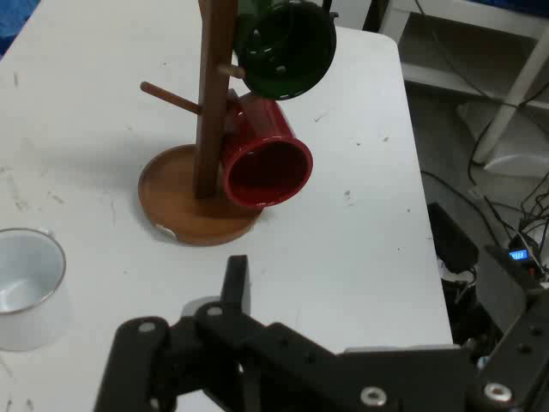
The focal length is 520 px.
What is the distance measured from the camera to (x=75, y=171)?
61.2cm

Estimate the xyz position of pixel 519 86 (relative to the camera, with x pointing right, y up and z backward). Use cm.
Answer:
(64.4, 31.5, -138.2)

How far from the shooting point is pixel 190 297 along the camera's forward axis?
0.532m

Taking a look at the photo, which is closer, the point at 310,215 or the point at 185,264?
the point at 185,264

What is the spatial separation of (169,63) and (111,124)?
0.511 feet

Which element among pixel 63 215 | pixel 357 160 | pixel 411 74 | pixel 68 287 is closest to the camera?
pixel 68 287

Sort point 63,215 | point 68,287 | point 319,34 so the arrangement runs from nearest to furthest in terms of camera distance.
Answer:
point 319,34, point 68,287, point 63,215

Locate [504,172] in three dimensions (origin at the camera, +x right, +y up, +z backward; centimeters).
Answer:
(68.9, 10.0, -157.0)

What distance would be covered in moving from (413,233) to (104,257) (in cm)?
36.4

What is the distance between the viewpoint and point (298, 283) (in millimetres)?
567

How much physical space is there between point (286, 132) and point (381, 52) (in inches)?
17.68

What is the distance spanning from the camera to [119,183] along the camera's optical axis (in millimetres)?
612

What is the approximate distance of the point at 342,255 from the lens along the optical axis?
603 mm

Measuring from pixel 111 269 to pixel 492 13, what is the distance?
115.0 cm

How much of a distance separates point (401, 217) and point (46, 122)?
1.512ft

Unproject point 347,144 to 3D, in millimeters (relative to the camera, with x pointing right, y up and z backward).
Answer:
(102, 86, -730)

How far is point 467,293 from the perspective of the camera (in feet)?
3.994

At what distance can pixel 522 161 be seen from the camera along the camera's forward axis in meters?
1.545

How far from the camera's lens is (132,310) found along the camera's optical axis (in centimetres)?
51.2

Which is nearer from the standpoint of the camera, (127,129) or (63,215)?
(63,215)

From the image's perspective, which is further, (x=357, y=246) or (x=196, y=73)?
(x=196, y=73)

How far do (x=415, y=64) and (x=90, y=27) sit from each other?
952mm

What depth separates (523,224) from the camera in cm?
140.8
